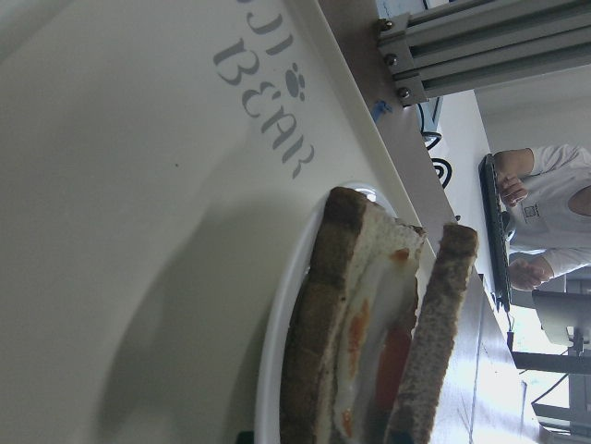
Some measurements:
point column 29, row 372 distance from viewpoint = 0.116 m
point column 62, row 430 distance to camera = 0.122 m
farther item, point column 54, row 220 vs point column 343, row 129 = Point column 343, row 129
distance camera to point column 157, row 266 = 0.154 m
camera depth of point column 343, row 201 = 0.165 m
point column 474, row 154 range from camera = 1.131 m
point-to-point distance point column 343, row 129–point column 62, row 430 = 0.223 m
